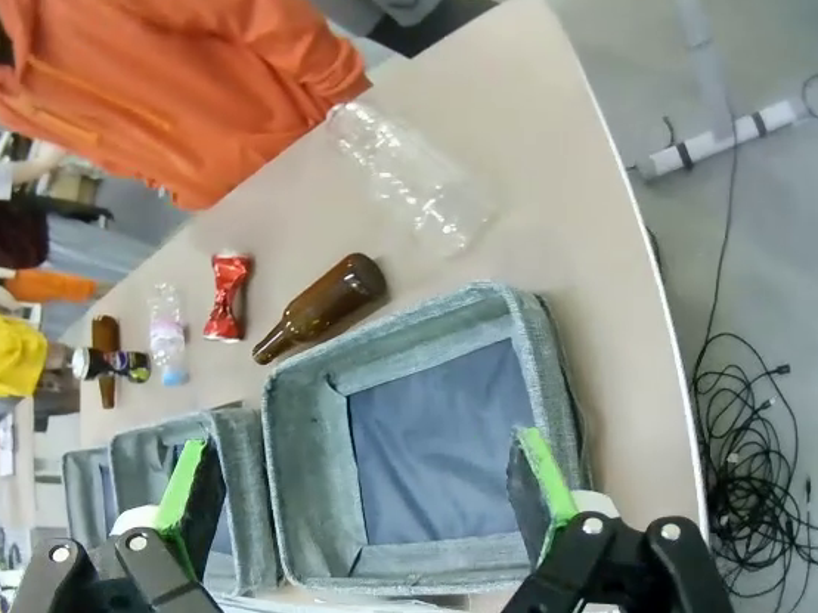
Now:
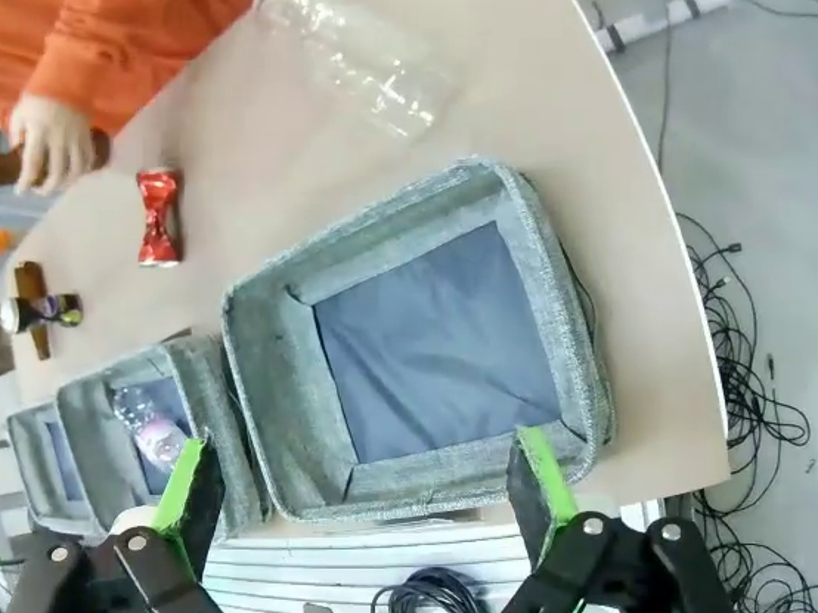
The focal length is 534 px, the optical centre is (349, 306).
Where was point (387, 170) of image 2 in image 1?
[425, 283]
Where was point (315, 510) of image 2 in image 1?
[318, 579]
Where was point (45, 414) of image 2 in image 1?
[99, 457]
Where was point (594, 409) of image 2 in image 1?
hidden
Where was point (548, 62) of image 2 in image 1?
[573, 194]
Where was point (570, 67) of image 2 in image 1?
[592, 199]
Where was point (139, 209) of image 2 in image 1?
[211, 286]
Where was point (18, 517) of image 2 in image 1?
hidden
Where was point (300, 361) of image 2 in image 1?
[330, 444]
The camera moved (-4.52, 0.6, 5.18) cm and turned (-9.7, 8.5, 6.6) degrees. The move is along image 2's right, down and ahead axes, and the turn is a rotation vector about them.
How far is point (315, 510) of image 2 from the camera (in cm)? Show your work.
Same point in image 1: (318, 579)
Lens distortion: too large to triangulate
Estimated depth ≈ 45.0 cm
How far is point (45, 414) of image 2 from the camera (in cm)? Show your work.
Same point in image 1: (99, 457)
Lens distortion: too large to triangulate
Estimated depth ≈ 90.5 cm
